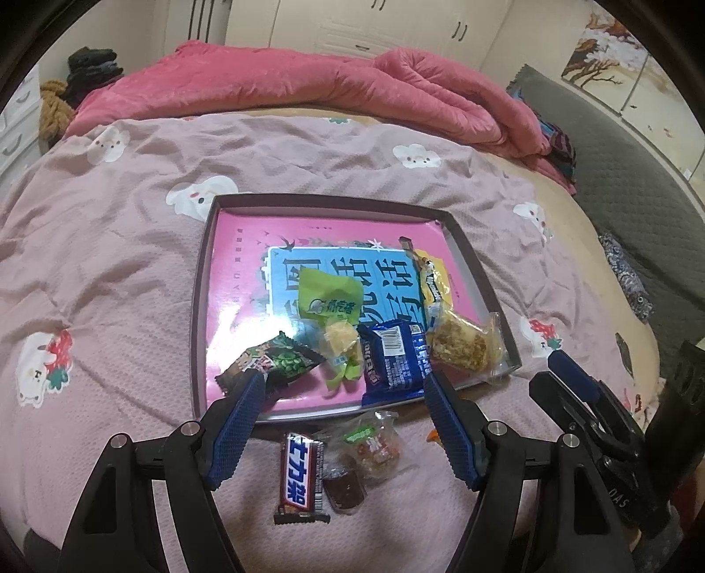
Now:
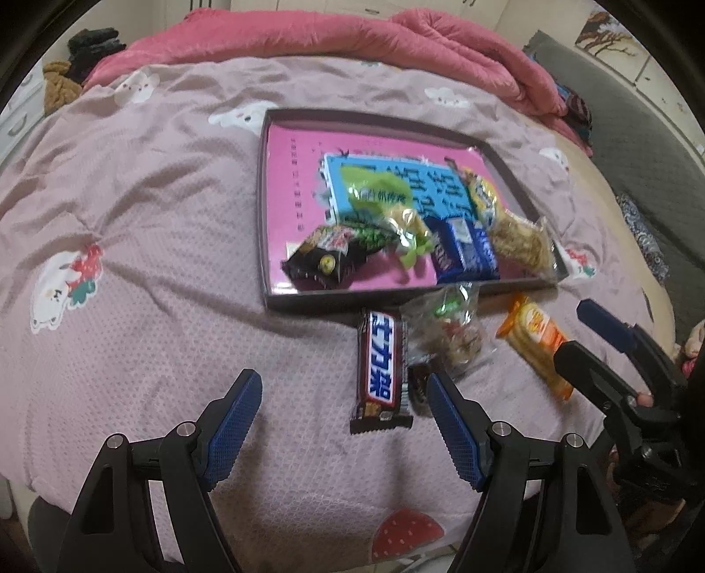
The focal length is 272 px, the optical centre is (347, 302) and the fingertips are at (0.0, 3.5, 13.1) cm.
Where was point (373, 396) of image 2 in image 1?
[290, 500]
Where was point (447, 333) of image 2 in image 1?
[358, 456]
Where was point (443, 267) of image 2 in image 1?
[372, 380]
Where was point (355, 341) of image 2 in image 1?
[277, 454]
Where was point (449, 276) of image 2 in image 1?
[375, 392]
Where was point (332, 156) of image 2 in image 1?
[276, 249]
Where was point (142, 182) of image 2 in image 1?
[100, 277]
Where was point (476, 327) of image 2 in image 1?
[388, 451]
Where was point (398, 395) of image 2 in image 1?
[313, 502]
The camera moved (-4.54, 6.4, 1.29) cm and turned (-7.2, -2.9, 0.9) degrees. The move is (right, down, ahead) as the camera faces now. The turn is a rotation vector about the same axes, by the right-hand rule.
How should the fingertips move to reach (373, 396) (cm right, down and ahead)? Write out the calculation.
Same point in image 1: (290, 500)
Lens distortion: too large to triangulate
Depth ≈ 15.6 cm
Right of the camera ≈ 1.6 cm
Down from the camera ≈ 5.6 cm
From the fingertips = (right, down, depth) - fingertips = (1.6, 5.6, 15.6) - (0.0, 3.5, 13.1) = (1.6, 2.1, 2.5) cm
Between the fingers? no
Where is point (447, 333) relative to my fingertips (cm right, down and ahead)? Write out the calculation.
Same point in image 1: (358, 456)
Lens distortion: too large to triangulate
Depth ≈ 16.2 cm
Right of the camera ≈ 6.3 cm
Down from the camera ≈ 2.0 cm
From the fingertips = (right, down, depth) - fingertips = (6.3, 2.0, 16.2) - (0.0, 3.5, 13.1) = (6.3, -1.5, 3.1) cm
Between the fingers? no
